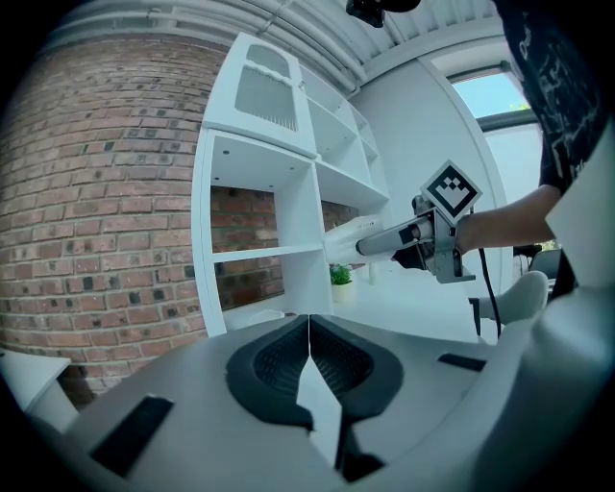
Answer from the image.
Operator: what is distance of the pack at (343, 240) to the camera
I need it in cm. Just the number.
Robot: 22
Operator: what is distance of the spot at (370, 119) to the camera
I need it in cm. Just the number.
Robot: 86
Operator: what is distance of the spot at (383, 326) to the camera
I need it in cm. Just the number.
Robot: 36
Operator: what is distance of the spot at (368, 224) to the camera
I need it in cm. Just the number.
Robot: 21
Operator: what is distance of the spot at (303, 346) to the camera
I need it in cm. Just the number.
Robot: 9
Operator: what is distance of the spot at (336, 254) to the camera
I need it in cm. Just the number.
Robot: 23
